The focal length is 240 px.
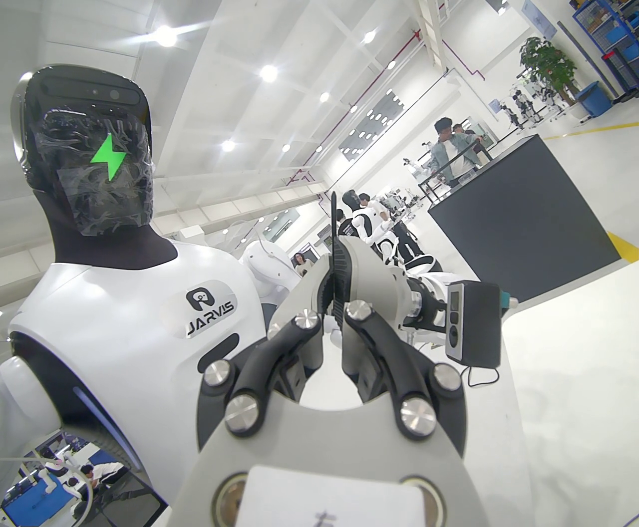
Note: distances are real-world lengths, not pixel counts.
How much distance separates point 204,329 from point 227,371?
10.91 inches

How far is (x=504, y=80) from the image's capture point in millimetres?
4972

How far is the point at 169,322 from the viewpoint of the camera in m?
0.280

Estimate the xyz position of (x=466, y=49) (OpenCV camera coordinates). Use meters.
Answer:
(3.090, -4.607, 5.249)

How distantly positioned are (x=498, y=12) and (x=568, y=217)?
6234 millimetres

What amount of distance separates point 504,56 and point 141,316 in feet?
24.041

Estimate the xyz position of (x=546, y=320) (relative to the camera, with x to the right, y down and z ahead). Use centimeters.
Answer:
(49.0, 15.9, 52.8)

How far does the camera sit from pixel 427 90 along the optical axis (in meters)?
5.984

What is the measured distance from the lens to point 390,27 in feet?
15.993

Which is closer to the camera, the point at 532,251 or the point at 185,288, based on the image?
the point at 185,288

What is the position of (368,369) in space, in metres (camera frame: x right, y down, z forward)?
(0.014, 0.042, 0.084)

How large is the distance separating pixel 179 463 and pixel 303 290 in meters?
0.346

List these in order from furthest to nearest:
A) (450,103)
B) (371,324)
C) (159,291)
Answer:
(450,103)
(159,291)
(371,324)

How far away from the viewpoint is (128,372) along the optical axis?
240 millimetres

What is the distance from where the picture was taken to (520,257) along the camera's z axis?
1.430m

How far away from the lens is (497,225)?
1.456 metres

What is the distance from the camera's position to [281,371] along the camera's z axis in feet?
0.248

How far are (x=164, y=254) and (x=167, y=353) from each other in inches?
6.11

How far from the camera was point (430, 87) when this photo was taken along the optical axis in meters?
5.945

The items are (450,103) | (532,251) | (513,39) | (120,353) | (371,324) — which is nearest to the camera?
(371,324)

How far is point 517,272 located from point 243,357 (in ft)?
5.958

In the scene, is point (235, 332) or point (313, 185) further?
point (313, 185)

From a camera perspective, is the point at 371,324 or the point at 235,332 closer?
the point at 371,324
